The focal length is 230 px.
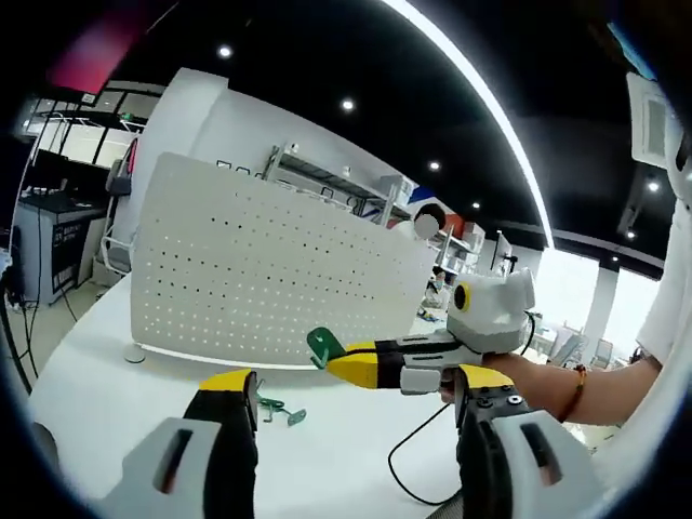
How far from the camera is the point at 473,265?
15.149ft

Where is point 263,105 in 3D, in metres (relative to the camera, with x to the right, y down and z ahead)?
(-1.139, -2.045, 2.257)

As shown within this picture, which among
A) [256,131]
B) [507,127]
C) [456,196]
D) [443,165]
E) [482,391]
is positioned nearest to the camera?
[482,391]

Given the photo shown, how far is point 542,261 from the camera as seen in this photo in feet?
13.80

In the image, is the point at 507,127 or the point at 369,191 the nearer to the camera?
the point at 507,127

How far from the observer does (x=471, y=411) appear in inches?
2.53

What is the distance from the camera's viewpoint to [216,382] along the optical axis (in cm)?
8.3

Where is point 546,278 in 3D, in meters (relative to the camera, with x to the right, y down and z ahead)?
(4.688, 0.337, 4.010)

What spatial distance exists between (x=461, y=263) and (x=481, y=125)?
2.75 m

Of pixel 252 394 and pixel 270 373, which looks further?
pixel 270 373

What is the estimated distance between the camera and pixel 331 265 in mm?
474

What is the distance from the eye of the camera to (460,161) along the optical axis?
315.5 centimetres

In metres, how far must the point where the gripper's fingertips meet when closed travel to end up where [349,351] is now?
0.08

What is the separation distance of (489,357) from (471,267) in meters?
5.08

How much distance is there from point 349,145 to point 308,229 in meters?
3.09

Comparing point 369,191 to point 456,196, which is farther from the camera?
point 456,196

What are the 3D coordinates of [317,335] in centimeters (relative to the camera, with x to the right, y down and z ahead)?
(-3.0, 6.3, 19.3)

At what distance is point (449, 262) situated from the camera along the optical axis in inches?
157.88

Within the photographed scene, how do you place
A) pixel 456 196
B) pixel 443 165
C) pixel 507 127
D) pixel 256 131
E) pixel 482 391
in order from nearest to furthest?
pixel 482 391, pixel 507 127, pixel 256 131, pixel 443 165, pixel 456 196

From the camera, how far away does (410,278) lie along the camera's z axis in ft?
2.01

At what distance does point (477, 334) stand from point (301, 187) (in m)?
2.97

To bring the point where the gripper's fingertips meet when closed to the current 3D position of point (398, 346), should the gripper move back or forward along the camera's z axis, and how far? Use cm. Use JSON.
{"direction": "forward", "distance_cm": 8.1}

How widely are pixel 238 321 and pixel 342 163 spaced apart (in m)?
3.06

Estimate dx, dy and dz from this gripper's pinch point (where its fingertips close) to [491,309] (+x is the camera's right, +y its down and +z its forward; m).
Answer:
(0.117, -0.013, 0.036)

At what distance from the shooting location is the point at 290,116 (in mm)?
2483

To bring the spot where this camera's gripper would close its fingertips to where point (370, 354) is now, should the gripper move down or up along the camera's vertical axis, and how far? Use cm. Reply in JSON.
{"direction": "down", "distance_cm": 2.6}
